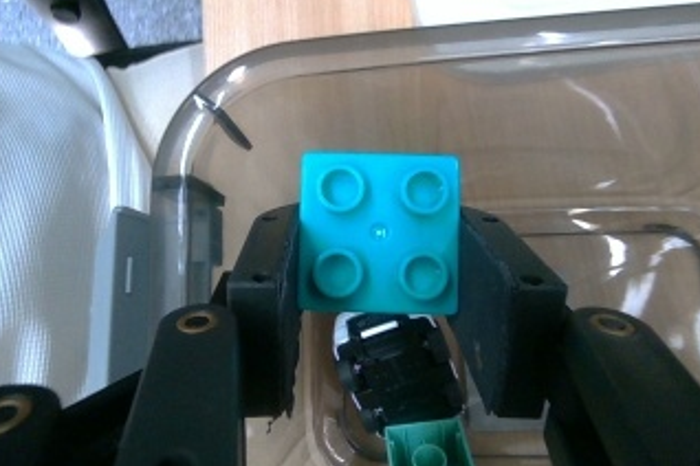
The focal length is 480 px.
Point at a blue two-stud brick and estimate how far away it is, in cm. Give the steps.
Position in the image: (377, 198)
Opposite edges: (377, 310), (380, 154)
Apparent span = √((380 − 377)² + (310 − 154)²) = 156 px
Real span ≈ 3.3 cm
Depth = focal length × real span / apparent span = 480 × 3.3 / 156 = 10.2 cm
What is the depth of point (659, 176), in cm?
22.8
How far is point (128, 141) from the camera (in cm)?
29.5
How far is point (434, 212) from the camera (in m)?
0.100
